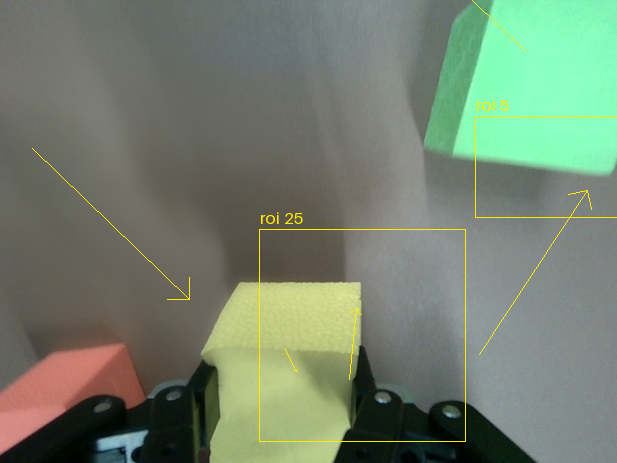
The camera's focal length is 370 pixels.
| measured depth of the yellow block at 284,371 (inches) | 5.1 |
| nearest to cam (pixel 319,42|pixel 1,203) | pixel 319,42 |
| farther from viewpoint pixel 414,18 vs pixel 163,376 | pixel 163,376 |
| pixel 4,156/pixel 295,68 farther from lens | pixel 4,156 |
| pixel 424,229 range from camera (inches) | 8.3 |
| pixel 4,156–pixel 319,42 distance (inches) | 7.9 |
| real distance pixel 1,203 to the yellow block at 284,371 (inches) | 8.9 |
